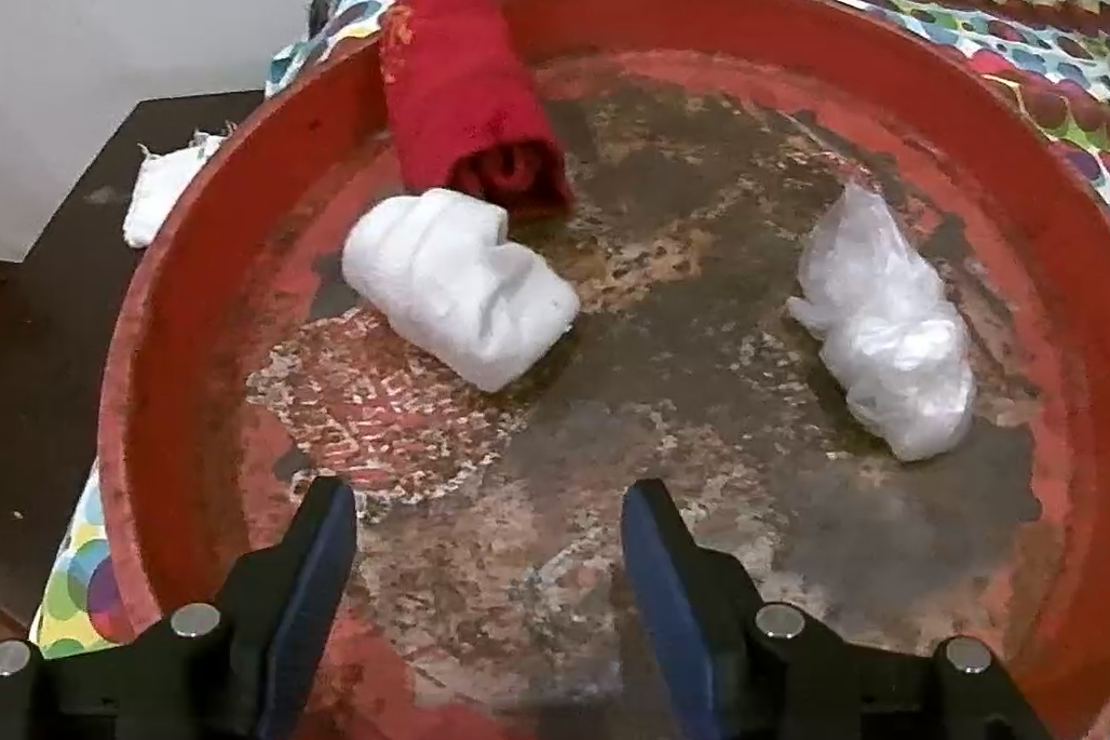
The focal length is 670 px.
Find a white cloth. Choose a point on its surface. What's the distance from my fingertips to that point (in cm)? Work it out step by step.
Where the fingertips would meet: at (485, 484), depth: about 13.1 cm
White cloth: at (471, 296), depth: about 16.5 cm
Forward = object depth - fingertip depth = 16.5 - 13.1 = 3.4 cm
Right of the fingertips: about -0.4 cm
Down from the fingertips: about -3.9 cm
Distance = sqrt(forward^2 + right^2 + down^2) = sqrt(3.4^2 + (-0.4)^2 + (-3.9)^2) = 5.2 cm
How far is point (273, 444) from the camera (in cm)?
18.9
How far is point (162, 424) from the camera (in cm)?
17.2
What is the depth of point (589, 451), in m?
0.176
